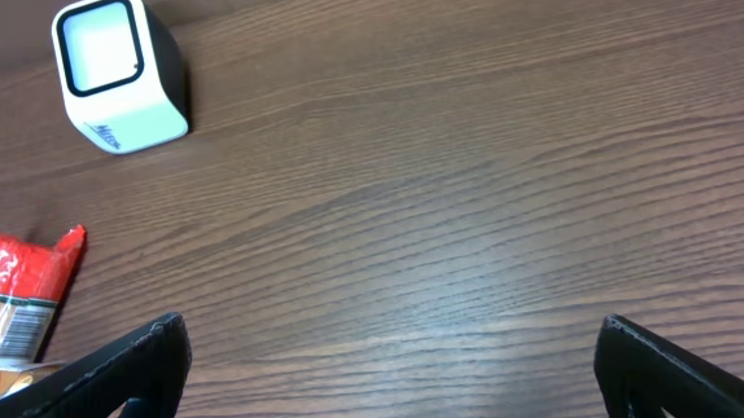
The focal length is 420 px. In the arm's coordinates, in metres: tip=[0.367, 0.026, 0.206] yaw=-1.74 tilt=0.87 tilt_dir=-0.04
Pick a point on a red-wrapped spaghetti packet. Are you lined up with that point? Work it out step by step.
Red-wrapped spaghetti packet: pixel (23, 268)
Where the gripper would land if lowered vertically: (437, 363)
Error right in the image ≈ -0.326 m
Error up in the image ≈ 0.067 m
Image right, in the arm's axes = (cos(yaw), sin(yaw)) = (cos(-1.74), sin(-1.74)) = (-0.168, -0.986)
Image up, in the arm's axes = (-sin(yaw), cos(yaw)) = (0.986, -0.168)
Move = error right × image right + error up × image up = -0.326 × (-0.168, -0.986) + 0.067 × (0.986, -0.168) = (0.121, 0.310) m
Target = tip + move = (0.367, 0.026) + (0.121, 0.310) = (0.488, 0.336) m
Length of the move = √(0.121² + 0.310²) = 0.333 m
Lined up (within 0.02 m)? 0.333 ≥ 0.02, so no
